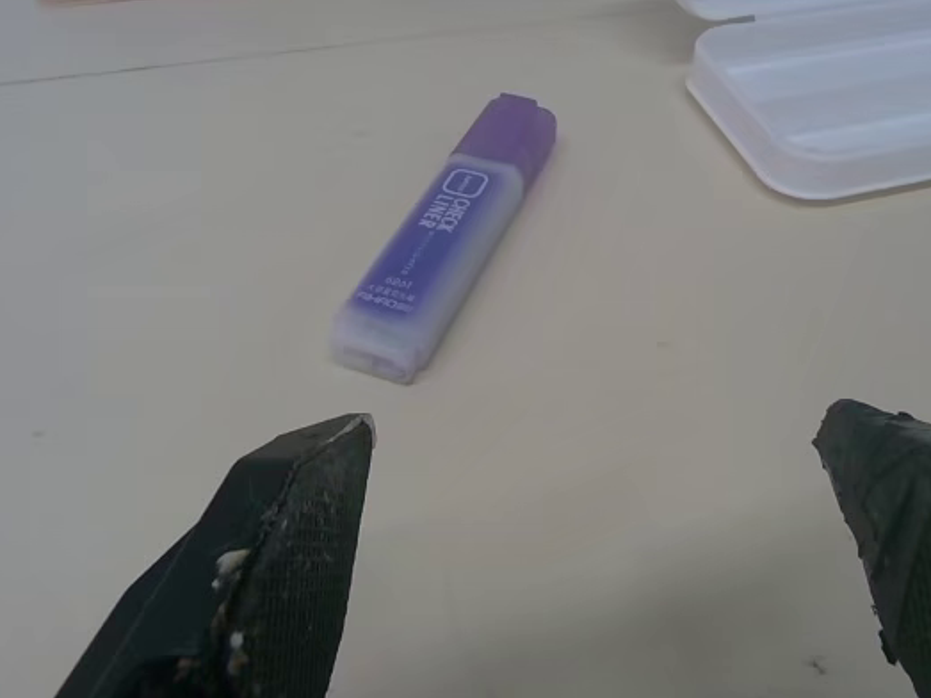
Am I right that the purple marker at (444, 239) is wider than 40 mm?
No
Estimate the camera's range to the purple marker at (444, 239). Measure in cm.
Roughly 20.0 cm.
